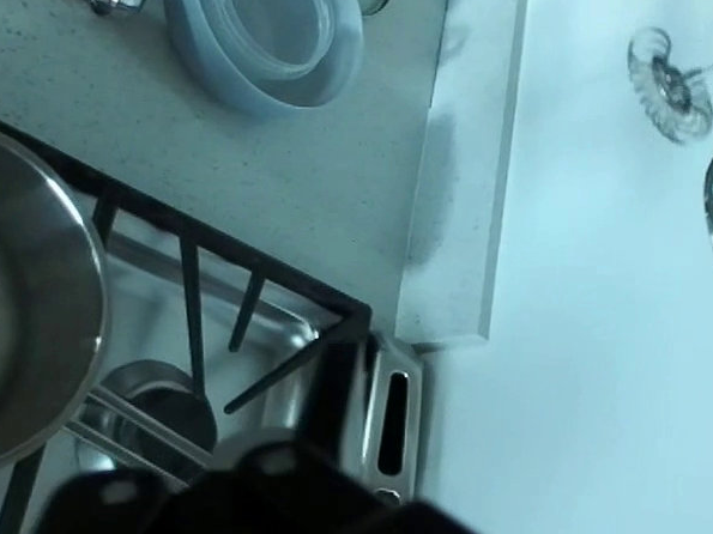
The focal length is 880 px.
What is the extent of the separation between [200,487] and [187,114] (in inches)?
24.45

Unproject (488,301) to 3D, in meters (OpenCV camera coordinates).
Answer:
(0.121, 0.031, 0.793)

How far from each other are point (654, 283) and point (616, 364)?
0.072 meters

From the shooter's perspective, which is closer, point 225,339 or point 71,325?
point 71,325

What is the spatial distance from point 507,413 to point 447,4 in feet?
1.622

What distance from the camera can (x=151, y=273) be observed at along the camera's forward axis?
0.677 metres

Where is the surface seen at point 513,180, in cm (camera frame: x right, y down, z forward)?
(15.2, -8.4, 84.0)

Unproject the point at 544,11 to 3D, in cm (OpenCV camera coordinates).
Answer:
(19.7, -26.7, 90.8)

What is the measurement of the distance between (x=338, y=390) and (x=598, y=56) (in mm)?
758

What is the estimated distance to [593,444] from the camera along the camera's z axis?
0.664 meters

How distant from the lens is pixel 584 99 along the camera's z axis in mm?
816

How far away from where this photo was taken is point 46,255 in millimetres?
507

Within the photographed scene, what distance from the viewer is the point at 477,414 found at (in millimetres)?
757

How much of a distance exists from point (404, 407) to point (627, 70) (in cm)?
36.9

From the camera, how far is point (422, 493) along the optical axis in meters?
0.765

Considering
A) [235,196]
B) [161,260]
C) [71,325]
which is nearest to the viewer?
[71,325]

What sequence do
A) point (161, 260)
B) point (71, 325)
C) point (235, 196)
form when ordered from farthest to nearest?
point (235, 196) > point (161, 260) > point (71, 325)

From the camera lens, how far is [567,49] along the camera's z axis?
858 millimetres

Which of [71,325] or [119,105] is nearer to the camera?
[71,325]

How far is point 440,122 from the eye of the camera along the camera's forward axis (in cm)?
92.0

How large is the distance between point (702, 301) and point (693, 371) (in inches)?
2.18

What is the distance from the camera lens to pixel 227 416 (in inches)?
27.14

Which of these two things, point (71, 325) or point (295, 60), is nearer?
point (71, 325)
